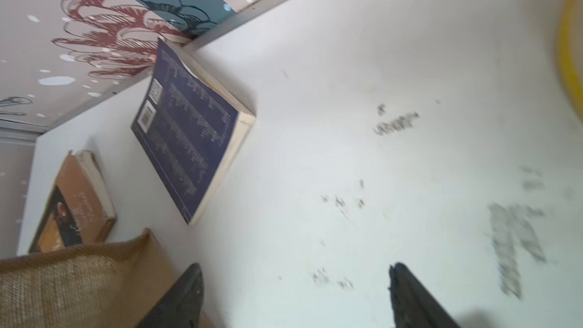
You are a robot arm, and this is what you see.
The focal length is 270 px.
- Is 5 inches more than the distance from the fingertips to the book at [191, 125]?
A. No
B. Yes
- A
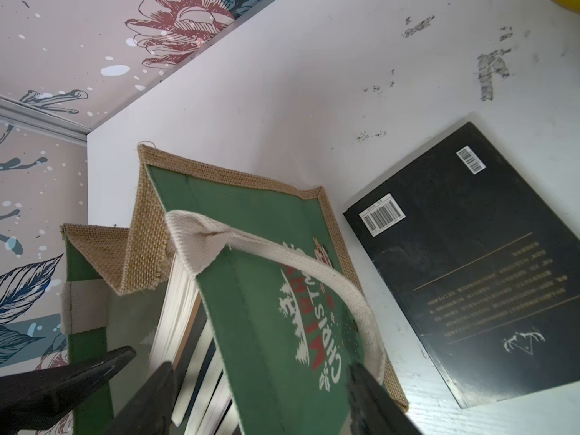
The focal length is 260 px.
- Is 5 inches more than the distance from the fingertips to the book at [517, 309]?
A. No
B. Yes
- A
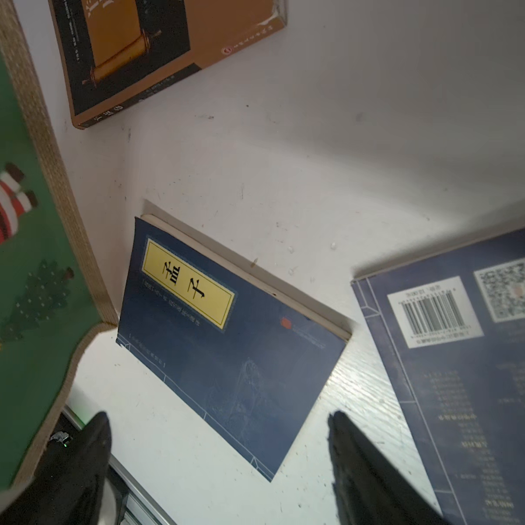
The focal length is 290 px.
- Is 3.6 inches more than the distance from the fingertips to the navy book at [507, 323]?
A. Yes
B. No
- B
